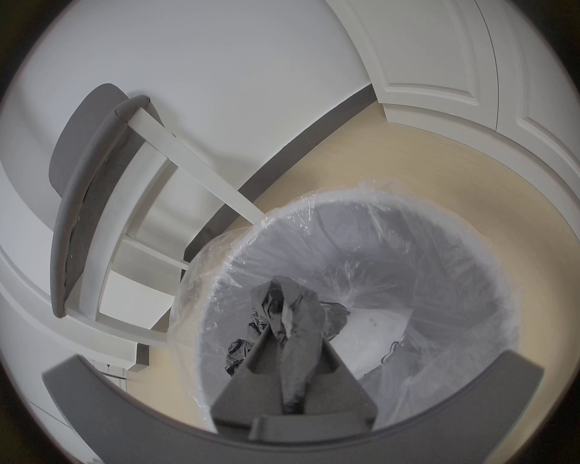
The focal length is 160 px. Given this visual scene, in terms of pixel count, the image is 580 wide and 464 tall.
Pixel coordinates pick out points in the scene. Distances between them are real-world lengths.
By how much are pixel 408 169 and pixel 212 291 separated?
495 mm

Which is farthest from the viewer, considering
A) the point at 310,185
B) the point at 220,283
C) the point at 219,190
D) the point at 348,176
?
the point at 310,185

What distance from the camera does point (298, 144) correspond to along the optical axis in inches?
25.09

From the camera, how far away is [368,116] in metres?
0.56

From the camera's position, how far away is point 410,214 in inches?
3.10

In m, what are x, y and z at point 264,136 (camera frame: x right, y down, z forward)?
(-0.102, -0.391, 0.567)

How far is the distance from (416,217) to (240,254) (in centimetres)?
14.7

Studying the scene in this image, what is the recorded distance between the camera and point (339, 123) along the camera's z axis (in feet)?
2.07

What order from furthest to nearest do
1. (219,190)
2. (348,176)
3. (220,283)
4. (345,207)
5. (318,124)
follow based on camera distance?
(318,124) → (348,176) → (219,190) → (220,283) → (345,207)

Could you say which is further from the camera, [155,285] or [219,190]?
[155,285]

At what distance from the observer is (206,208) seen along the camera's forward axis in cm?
64.4

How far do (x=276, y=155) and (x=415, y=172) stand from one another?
1.719 feet

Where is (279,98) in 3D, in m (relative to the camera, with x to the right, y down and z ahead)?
(-0.041, -0.522, 0.490)

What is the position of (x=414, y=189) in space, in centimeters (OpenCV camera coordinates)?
(29.9, -10.5, 30.6)

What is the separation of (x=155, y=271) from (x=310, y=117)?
0.91 meters

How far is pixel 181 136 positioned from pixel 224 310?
62.1cm

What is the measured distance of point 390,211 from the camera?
89mm

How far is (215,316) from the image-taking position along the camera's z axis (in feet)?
0.45

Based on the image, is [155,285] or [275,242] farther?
[155,285]

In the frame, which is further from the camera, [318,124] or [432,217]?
[318,124]

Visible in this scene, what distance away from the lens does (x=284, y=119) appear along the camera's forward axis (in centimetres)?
55.1

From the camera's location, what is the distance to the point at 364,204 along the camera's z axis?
0.330 feet

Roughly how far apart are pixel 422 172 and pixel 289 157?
0.52m
